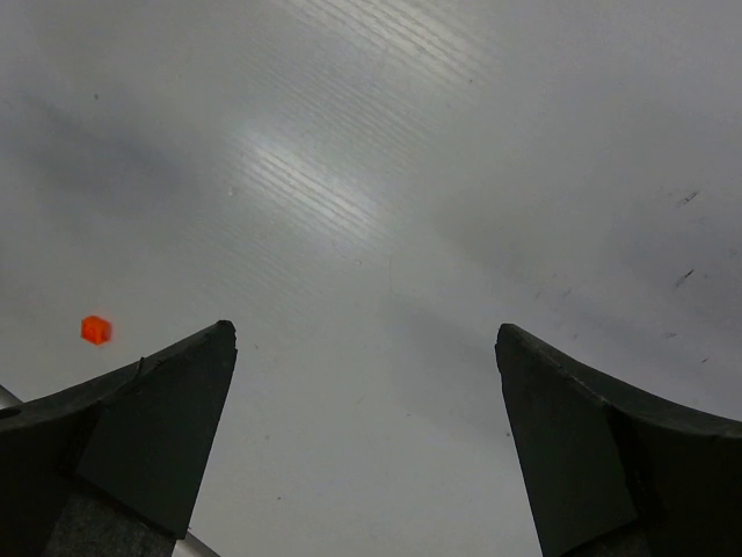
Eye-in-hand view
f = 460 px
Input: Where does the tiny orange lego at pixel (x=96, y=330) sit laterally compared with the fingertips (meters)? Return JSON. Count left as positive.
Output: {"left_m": 0.201}
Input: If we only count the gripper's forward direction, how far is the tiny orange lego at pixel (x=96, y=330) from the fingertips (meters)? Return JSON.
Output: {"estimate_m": 0.097}
